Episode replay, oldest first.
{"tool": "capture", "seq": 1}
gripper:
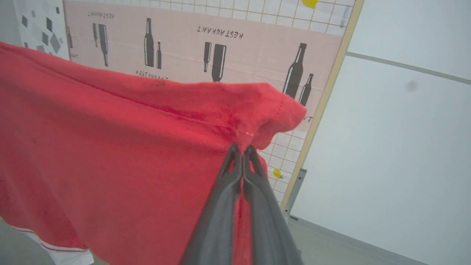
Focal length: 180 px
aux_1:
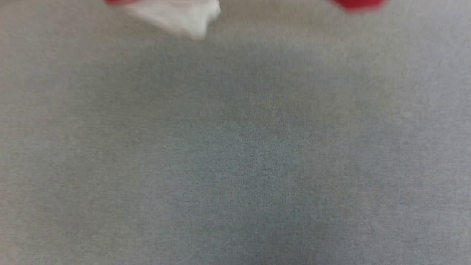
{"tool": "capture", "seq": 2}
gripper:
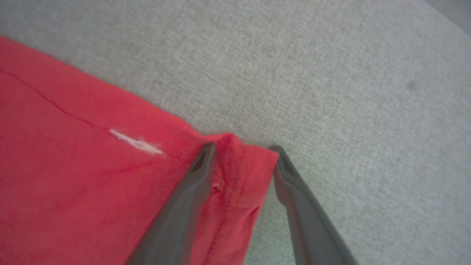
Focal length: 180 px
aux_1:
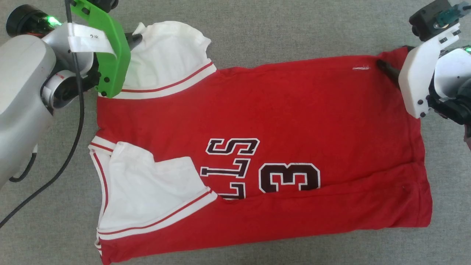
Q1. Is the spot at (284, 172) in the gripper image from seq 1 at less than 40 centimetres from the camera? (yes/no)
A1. No

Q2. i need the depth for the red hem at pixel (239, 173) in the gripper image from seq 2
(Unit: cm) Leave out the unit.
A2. 9.0

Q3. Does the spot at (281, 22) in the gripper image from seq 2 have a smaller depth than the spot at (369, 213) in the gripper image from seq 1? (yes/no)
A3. Yes

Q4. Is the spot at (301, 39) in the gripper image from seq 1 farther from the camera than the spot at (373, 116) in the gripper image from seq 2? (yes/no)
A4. Yes

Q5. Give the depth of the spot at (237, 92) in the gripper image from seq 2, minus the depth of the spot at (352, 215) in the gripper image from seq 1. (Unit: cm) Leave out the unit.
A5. -75.8

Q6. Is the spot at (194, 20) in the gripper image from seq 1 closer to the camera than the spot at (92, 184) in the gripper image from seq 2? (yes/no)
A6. No

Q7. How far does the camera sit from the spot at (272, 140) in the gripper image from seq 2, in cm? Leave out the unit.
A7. 9.9

